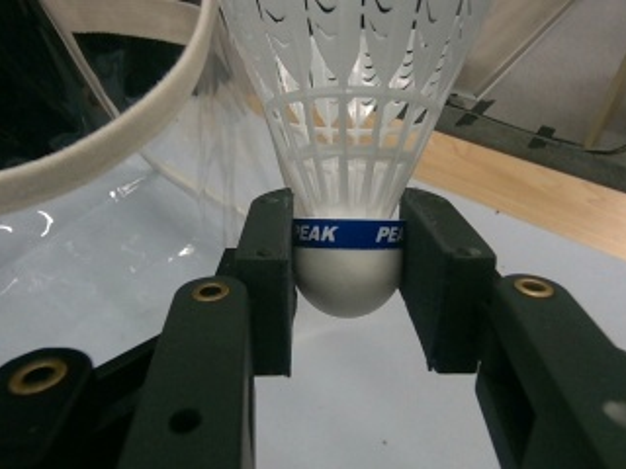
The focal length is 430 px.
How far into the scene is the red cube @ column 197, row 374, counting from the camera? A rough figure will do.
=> No red cube in view, so I can't say.
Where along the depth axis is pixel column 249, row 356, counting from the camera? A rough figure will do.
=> Approx. 7 centimetres
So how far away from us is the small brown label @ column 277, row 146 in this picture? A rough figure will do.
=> I can't find the small brown label in this picture.
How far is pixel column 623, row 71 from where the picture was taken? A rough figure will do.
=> Approx. 123 centimetres
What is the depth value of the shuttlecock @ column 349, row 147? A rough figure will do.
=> Approx. 9 centimetres
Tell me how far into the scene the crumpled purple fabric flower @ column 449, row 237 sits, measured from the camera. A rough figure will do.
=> This photo doesn't show any crumpled purple fabric flower.
